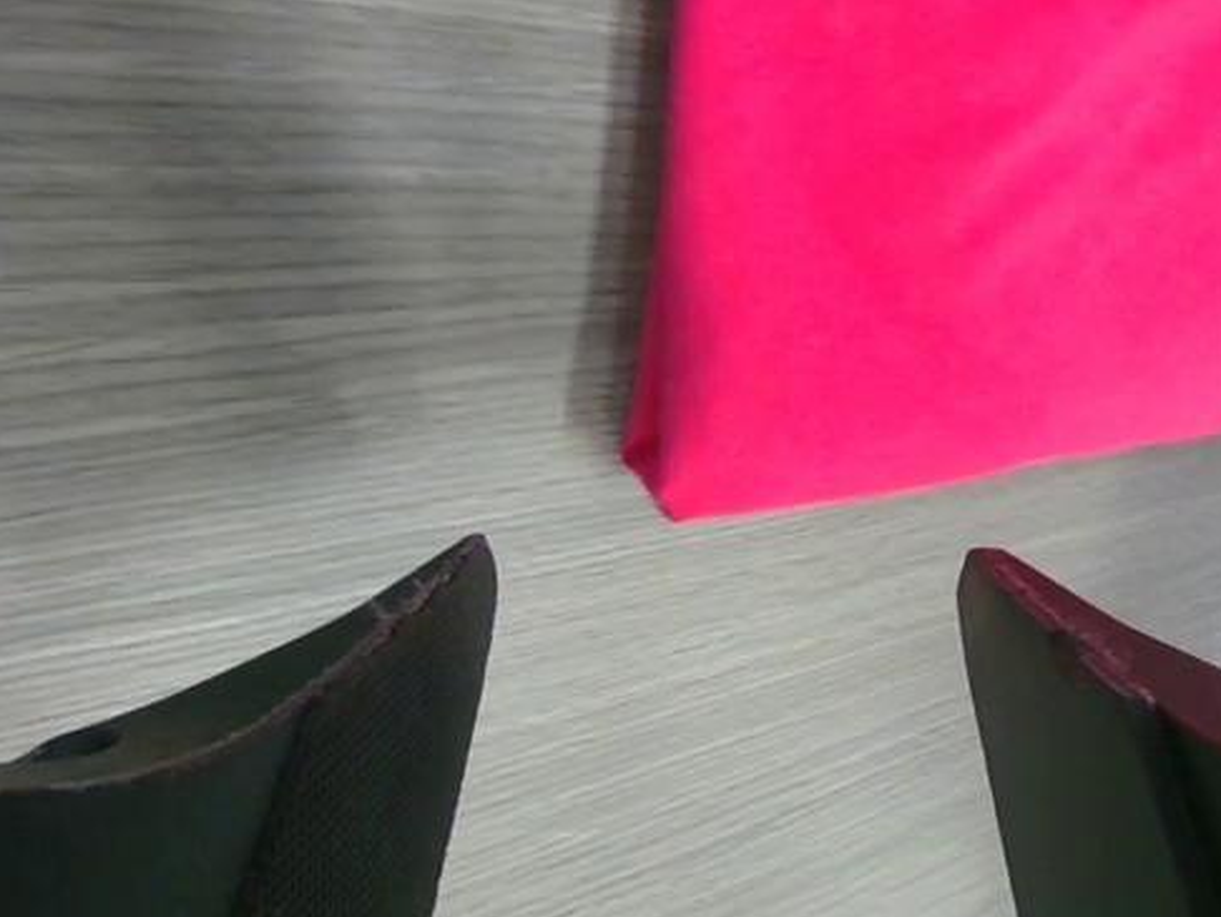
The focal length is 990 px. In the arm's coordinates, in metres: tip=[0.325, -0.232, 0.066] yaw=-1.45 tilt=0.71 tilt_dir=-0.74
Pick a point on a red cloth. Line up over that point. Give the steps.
Red cloth: at (1031, 101)
Where the gripper would land: (585, 437)
Offset right in the picture ≈ 0.086 m
Offset up in the picture ≈ 0.059 m
Picture right, in the arm's axes = (cos(yaw), sin(yaw)) = (cos(-1.45), sin(-1.45)) = (0.121, -0.993)
Picture up, in the arm's axes = (-sin(yaw), cos(yaw)) = (0.993, 0.121)
Move = offset right × picture right + offset up × picture up = 0.086 × (0.121, -0.993) + 0.059 × (0.993, 0.121) = (0.069, -0.078) m
Target = tip + move = (0.325, -0.232) + (0.069, -0.078) = (0.394, -0.310) m
Distance to move = √(0.069² + (-0.078)²) = 0.104 m
Lined up already (within 0.02 m)? 0.104 ≥ 0.02, so no
